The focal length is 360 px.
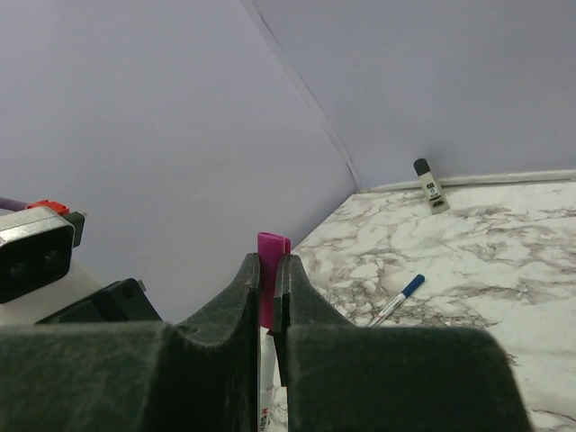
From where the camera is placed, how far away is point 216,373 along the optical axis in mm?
48

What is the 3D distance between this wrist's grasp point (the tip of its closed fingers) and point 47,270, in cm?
14.2

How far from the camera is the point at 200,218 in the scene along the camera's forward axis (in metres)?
0.77

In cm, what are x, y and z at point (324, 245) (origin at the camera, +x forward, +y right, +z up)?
(78.1, 7.6, -6.1)

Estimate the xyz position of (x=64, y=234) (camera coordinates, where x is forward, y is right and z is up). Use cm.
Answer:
(19.9, -12.8, -0.9)

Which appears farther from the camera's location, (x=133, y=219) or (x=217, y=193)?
(x=217, y=193)

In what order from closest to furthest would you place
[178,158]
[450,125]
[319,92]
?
1. [450,125]
2. [178,158]
3. [319,92]

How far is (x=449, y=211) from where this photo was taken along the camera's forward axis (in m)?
0.63

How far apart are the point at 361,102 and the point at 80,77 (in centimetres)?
56.1

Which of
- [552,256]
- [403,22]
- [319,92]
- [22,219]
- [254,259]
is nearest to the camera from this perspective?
[254,259]

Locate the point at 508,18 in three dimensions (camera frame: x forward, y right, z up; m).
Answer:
(0.489, 0.305, 0.278)

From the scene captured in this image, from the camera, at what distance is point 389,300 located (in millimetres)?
522

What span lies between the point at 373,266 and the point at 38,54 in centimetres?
69.1

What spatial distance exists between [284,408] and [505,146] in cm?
67.7

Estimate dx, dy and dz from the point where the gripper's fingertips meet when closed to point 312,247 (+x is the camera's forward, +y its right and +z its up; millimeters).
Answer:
(658, 59, -48)

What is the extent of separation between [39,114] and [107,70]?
0.15m

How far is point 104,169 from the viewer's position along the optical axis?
0.67 metres

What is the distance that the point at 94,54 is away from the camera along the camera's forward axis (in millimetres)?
654

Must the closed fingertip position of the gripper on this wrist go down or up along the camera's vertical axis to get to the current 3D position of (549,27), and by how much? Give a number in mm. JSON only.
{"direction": "up", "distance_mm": 270}

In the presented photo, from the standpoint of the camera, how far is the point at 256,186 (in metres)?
0.83

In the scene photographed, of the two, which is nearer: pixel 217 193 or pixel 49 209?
pixel 49 209

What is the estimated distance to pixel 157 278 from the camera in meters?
0.72

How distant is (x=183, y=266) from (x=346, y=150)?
0.50 metres

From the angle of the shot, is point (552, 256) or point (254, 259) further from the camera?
point (552, 256)

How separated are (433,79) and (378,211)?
0.28 meters

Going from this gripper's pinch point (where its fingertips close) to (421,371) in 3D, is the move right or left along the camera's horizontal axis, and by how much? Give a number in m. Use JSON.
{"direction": "right", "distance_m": 0.019}

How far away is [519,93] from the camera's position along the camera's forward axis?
1.767 feet
